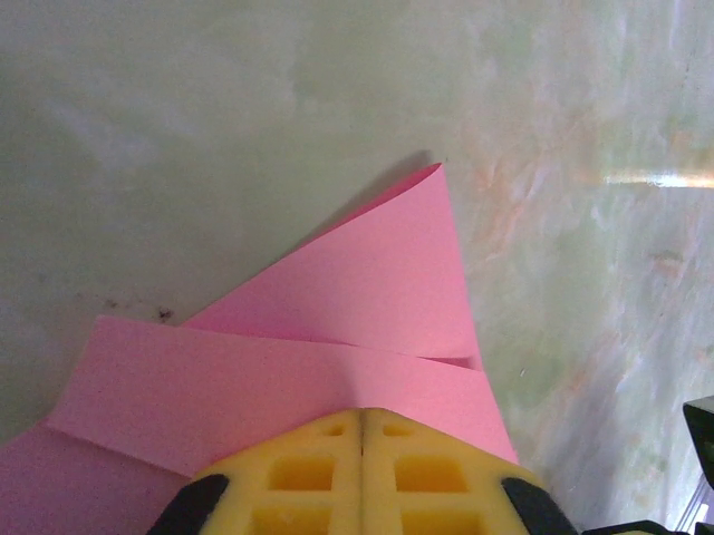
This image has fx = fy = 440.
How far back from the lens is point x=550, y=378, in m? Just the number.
0.162
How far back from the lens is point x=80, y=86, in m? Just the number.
0.052
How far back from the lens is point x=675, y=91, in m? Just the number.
0.199
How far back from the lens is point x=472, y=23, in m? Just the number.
0.097
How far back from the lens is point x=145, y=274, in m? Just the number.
0.061
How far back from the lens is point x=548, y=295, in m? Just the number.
0.148
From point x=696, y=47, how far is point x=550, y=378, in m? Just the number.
0.177
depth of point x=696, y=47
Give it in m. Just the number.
0.207
